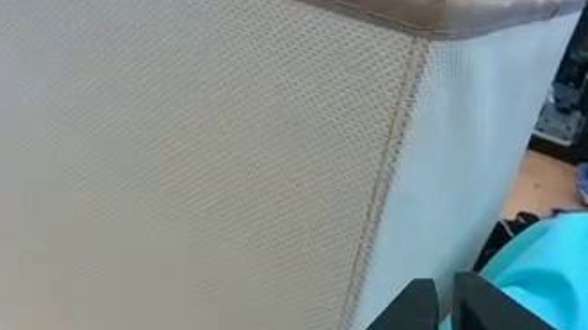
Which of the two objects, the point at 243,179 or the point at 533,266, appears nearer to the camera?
the point at 243,179

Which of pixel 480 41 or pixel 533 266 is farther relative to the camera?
pixel 533 266

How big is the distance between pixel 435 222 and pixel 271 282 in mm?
67

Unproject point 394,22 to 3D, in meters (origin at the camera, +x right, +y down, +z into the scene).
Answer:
(0.023, -0.032, 0.129)

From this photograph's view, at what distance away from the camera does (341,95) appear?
0.455 feet

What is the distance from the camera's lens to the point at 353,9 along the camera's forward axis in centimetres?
13.2

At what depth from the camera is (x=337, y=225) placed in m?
0.148

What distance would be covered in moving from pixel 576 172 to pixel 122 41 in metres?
0.606

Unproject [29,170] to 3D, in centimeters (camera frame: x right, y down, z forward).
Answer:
(-8.1, 0.2, 19.7)

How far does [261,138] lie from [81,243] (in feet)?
0.262

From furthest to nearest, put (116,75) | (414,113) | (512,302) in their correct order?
(116,75), (414,113), (512,302)

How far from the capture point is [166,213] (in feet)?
0.574

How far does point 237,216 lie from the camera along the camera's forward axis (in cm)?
16.2

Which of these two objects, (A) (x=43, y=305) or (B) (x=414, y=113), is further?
(A) (x=43, y=305)

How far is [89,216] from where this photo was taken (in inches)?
7.48

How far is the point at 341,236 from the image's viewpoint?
0.488 ft

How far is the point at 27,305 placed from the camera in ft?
0.715

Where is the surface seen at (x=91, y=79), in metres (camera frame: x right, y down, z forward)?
(-0.055, -0.023, 0.174)

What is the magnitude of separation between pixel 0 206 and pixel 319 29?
5.21 inches

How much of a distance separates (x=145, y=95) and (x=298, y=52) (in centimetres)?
4.9

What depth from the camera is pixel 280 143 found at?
0.492 ft

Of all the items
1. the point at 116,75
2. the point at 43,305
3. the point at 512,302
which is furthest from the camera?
the point at 43,305

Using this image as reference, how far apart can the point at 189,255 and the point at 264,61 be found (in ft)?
0.210
